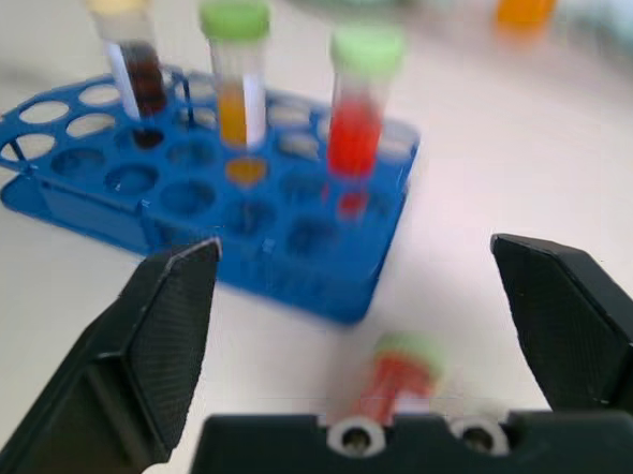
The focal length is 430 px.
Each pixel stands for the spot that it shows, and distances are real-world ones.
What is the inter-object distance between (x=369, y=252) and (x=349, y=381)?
2.60 inches

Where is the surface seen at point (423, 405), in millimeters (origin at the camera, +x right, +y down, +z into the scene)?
(47, 74, 181)

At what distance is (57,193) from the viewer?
0.761 ft

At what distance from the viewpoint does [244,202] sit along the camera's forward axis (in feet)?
0.744

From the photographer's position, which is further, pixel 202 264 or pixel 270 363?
pixel 270 363

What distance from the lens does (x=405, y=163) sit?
0.249 m

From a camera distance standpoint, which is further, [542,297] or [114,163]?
[114,163]

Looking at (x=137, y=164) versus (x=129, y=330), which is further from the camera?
(x=137, y=164)

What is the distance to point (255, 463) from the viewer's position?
4.4cm

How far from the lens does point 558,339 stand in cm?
7.6

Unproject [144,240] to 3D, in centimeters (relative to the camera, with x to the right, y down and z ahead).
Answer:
(-9.4, 0.2, 23.3)

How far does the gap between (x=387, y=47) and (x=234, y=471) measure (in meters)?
0.196

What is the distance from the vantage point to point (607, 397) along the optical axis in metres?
0.063

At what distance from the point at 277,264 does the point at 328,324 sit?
0.166ft

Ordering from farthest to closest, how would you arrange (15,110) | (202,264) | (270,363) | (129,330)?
1. (15,110)
2. (270,363)
3. (202,264)
4. (129,330)

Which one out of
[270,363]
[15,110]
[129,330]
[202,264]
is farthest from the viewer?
[15,110]

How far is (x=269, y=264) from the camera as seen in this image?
0.695 ft

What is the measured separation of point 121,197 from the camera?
0.221 metres

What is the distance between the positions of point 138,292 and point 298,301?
0.166 m

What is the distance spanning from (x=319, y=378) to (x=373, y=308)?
0.052 m

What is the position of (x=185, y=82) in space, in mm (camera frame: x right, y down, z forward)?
(-93, -110, 301)

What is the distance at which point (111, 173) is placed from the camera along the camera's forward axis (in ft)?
0.759
